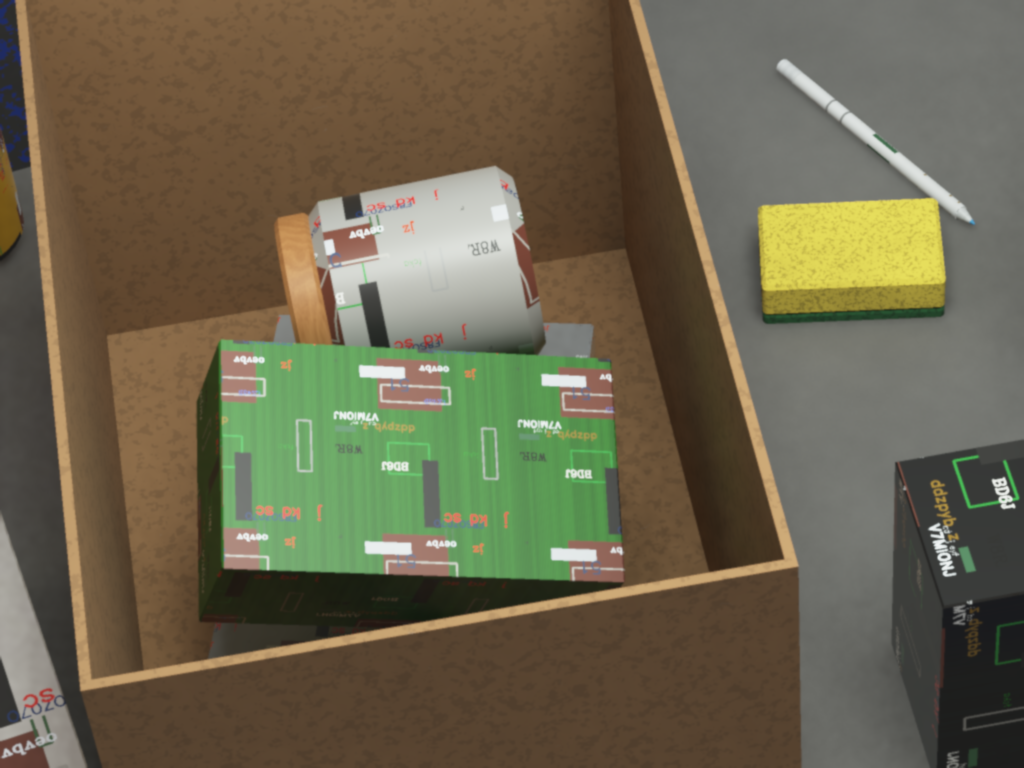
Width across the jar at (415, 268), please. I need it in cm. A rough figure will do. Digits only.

7

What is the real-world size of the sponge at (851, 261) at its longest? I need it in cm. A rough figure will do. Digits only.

8

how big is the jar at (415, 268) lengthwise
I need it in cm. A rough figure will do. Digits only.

10

